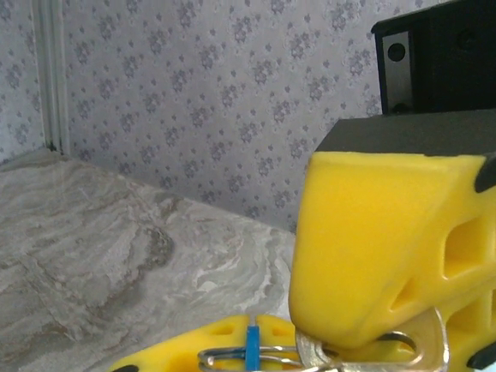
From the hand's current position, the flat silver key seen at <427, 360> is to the right.
